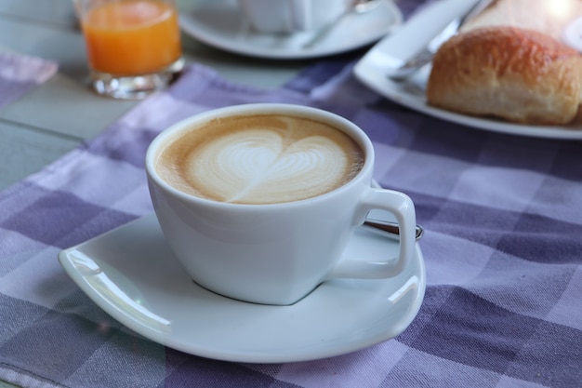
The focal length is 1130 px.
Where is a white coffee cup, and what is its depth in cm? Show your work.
Position in the image: (272, 224)
Endpoints: (148, 176), (414, 232)
Span in the image = √((414 - 148)² + (232 - 176)²) = 272 px
True span ≈ 11.4 cm
Distance from the camera = focal length × true span / span in the image = 1130 × 11.4 / 272 = 47.4 cm
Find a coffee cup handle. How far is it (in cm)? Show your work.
Position in the image: (405, 237)
Endpoints: (363, 277), (403, 194)
Span in the image = √((403 - 363)² + (277 - 194)²) = 92 px
True span ≈ 3.9 cm
Distance from the camera = focal length × true span / span in the image = 1130 × 3.9 / 92 = 47.9 cm
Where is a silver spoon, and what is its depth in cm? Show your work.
Position in the image: (391, 229)
Endpoints: (363, 223), (422, 234)
Span in the image = √((422 - 363)² + (234 - 223)²) = 60 px
True span ≈ 2.8 cm
Distance from the camera = focal length × true span / span in the image = 1130 × 2.8 / 60 = 52.7 cm
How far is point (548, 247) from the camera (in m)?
0.537
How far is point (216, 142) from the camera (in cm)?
51.1
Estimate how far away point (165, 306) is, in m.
0.477
